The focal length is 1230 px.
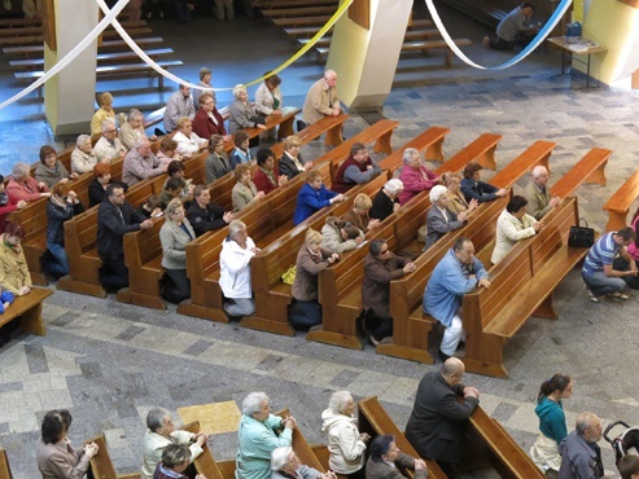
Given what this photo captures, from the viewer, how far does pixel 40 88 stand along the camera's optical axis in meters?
17.4

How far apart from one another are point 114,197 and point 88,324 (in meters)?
1.18

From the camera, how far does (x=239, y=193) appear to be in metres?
11.9

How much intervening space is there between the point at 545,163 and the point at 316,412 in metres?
5.70

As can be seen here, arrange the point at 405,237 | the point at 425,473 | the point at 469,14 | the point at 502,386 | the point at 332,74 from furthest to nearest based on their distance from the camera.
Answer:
the point at 469,14 > the point at 332,74 > the point at 405,237 > the point at 502,386 > the point at 425,473

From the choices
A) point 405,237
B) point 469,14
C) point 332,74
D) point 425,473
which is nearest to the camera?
point 425,473

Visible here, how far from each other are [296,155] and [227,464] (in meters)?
5.06

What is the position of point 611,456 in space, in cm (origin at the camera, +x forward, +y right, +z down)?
(901, 215, 160)

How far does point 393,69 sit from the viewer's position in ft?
53.3

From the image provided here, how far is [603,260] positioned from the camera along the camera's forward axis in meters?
11.2

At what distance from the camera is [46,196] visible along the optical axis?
1193 cm

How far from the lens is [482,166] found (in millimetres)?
14502

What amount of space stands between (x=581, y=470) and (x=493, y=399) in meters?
1.94

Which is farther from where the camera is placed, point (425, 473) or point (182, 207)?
point (182, 207)

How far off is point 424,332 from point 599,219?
3593mm

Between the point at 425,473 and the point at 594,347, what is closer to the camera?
the point at 425,473

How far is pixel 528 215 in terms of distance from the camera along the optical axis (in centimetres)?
1125

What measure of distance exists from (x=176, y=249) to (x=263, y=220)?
3.64 feet

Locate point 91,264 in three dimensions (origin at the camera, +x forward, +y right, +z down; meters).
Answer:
(11.57, -2.14, 0.24)

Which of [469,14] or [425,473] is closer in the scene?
[425,473]

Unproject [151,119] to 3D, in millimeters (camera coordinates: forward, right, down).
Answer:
(15152, -2075, -1477)

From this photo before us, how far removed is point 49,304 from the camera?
1152cm

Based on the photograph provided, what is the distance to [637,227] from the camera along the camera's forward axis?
1140cm
